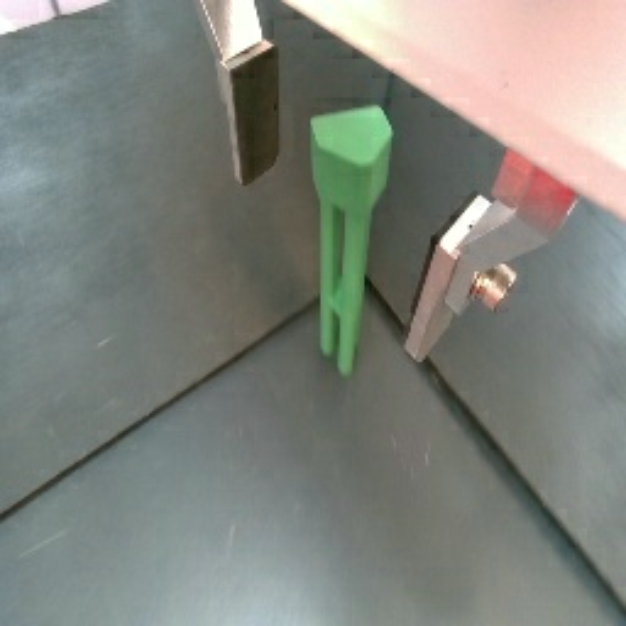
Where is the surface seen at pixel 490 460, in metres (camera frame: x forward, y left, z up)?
(0.269, -0.130, -0.077)

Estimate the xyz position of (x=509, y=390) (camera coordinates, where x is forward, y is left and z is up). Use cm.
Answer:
(26.1, -14.0, -3.8)

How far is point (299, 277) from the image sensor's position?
325 millimetres

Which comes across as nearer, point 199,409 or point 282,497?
point 282,497

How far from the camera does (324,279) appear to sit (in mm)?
267

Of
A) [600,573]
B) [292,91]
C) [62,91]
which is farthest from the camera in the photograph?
[292,91]

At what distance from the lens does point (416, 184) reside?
0.32m

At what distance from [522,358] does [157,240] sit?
10.37 inches

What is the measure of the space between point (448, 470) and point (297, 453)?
0.11 meters

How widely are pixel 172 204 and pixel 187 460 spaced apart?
0.462 feet

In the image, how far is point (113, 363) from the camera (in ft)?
0.90

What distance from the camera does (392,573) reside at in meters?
0.24

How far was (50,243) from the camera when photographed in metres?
0.25

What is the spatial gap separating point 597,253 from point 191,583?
0.983 feet

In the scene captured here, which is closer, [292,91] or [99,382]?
[99,382]

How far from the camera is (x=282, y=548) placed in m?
0.25

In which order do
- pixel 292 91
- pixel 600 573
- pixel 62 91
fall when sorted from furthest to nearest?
pixel 292 91
pixel 62 91
pixel 600 573

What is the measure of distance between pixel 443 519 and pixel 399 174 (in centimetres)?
20.8

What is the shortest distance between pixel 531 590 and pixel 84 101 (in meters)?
0.37

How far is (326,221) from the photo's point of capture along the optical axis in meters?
0.23

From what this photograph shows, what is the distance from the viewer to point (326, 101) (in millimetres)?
318

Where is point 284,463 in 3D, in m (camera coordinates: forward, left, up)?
(0.272, 0.015, -0.079)

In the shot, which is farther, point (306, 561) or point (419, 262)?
point (419, 262)
